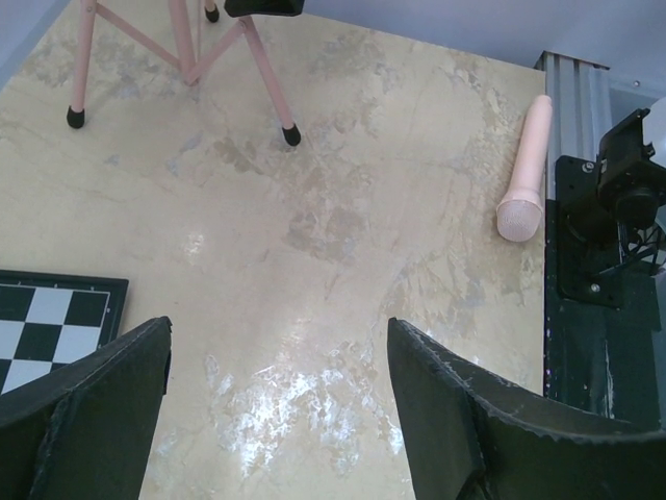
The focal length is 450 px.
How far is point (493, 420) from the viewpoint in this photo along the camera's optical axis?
0.072 m

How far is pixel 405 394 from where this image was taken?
124 mm

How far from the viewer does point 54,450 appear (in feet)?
0.239

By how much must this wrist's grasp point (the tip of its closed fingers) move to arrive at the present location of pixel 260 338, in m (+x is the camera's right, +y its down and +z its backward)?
(-0.055, 0.063, -0.300)

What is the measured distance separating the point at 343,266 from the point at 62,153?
35.9cm

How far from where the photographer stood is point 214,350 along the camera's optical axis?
0.435m

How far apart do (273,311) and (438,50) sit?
472mm

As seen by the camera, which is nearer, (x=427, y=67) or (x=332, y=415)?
(x=332, y=415)

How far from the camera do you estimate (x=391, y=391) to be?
1.453ft

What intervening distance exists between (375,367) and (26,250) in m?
0.386

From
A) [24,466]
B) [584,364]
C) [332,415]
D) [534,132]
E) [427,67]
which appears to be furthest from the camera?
[427,67]

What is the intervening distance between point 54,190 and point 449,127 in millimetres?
496

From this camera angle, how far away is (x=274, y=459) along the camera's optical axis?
39.9cm

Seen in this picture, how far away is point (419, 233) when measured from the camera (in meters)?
0.528

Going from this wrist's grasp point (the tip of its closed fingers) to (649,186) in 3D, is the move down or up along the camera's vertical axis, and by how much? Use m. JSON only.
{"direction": "up", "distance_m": 0.085}

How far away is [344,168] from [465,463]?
49.3 cm

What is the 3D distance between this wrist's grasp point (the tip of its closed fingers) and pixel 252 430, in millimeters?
302

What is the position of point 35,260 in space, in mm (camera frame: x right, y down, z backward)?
(-313, 11, -447)

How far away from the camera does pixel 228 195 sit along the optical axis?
0.515m

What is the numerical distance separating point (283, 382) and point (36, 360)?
22.8cm

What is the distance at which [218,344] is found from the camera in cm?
43.8

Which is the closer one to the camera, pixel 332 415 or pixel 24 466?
pixel 24 466

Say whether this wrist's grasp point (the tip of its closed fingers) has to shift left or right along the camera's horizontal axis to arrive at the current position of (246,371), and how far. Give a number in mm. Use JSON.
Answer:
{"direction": "left", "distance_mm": 67}

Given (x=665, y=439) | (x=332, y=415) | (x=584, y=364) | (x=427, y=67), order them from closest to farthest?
1. (x=665, y=439)
2. (x=332, y=415)
3. (x=584, y=364)
4. (x=427, y=67)

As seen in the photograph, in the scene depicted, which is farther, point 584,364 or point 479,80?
point 479,80

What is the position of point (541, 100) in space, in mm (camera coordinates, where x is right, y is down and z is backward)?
(277, -200, -617)

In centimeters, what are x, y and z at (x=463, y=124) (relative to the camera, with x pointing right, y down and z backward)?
(17.4, -16.9, -61.5)
